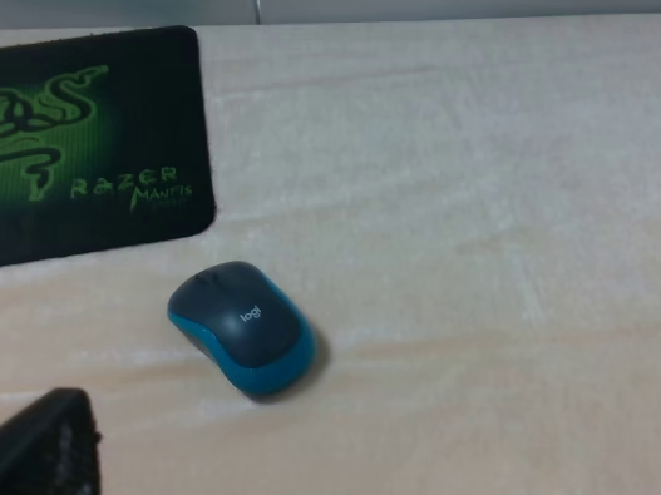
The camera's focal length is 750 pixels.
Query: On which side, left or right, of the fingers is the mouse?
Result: left
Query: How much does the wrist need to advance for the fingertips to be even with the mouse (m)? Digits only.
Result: 0.261
